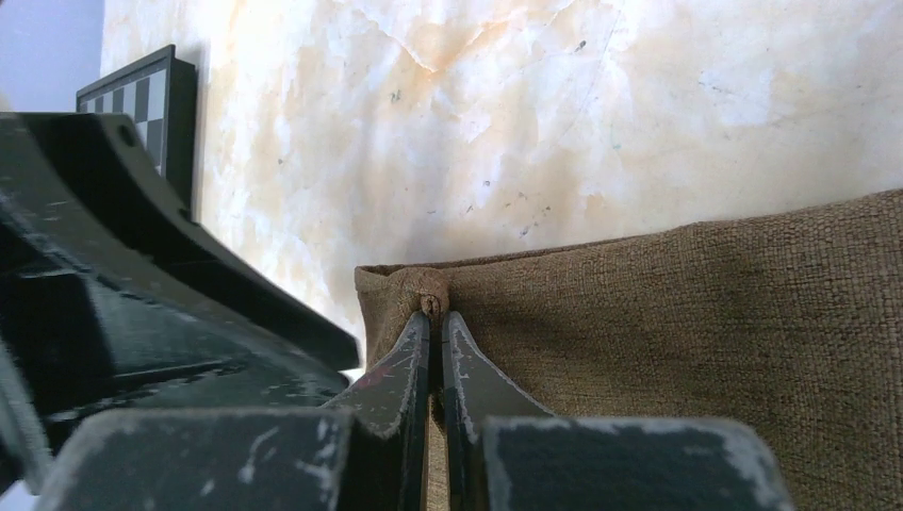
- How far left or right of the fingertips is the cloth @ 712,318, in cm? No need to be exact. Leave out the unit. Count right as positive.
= 7
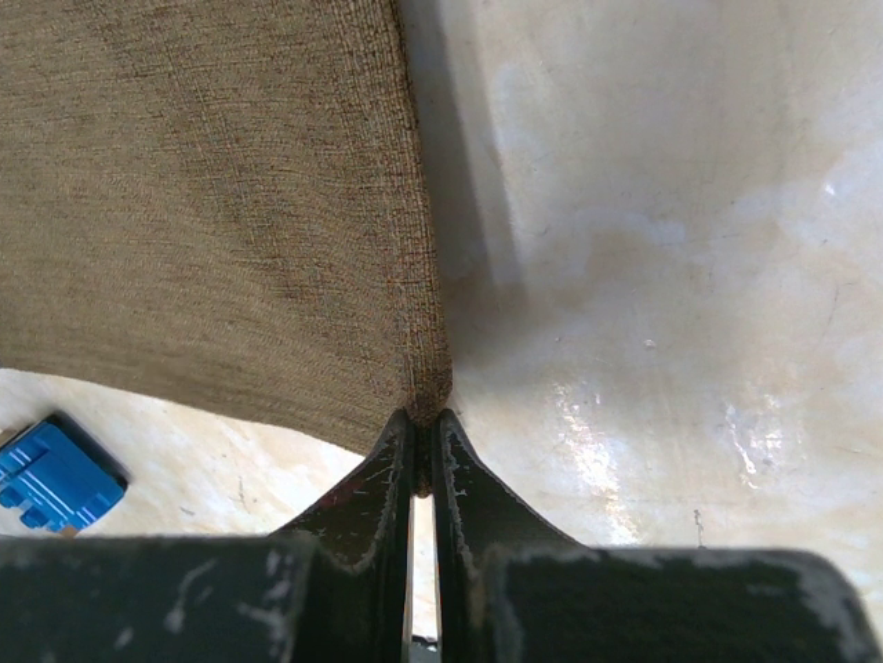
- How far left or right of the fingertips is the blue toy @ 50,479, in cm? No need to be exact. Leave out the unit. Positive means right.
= -19
